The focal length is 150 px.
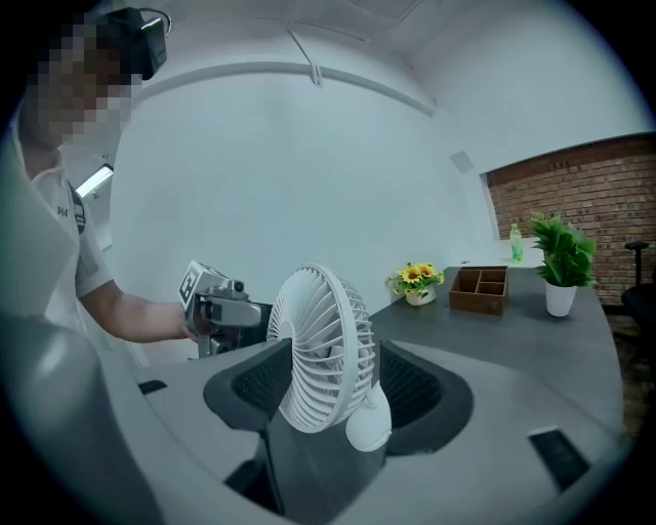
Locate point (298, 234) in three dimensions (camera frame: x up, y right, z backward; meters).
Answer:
(0.119, -0.112, -0.573)

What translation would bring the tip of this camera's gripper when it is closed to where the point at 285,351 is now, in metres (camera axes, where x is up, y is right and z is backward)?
(-0.007, -0.023, 0.007)

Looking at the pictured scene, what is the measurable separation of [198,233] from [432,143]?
175.7 cm

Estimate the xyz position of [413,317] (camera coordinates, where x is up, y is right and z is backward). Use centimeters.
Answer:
(-20.5, 33.9, -55.7)

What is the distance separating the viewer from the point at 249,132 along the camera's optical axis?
0.488 meters

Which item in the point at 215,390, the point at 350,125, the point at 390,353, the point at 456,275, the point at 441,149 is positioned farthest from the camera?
the point at 441,149

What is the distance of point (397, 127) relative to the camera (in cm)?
82.1

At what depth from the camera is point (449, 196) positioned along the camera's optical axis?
3.369 ft

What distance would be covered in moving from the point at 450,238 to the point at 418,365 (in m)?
1.302

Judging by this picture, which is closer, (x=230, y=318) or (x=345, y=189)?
(x=230, y=318)

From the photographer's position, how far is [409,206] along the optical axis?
0.808 meters

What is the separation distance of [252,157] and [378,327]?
2.756 ft

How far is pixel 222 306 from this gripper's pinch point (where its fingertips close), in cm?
16.1

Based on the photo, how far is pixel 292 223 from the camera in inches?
22.19

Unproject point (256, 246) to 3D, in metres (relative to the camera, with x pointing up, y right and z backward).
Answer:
(0.068, -0.253, -0.517)

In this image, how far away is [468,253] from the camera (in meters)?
1.130

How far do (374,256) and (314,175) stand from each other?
17.54 inches

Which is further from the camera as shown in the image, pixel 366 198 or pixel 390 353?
pixel 366 198

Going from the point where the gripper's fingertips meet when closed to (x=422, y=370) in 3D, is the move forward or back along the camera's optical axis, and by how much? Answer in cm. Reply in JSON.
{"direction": "back", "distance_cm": 4.5}

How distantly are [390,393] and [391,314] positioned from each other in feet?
2.027

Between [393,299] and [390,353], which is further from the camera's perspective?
[393,299]

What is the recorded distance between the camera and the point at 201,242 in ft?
1.457

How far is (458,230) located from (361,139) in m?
1.054

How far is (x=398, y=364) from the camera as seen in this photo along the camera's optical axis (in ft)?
0.262

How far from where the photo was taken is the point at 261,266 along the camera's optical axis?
0.524m

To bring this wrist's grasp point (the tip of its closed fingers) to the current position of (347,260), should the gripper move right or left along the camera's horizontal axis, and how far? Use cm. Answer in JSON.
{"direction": "right", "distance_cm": 8.9}

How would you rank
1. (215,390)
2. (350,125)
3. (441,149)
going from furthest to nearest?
(441,149)
(350,125)
(215,390)
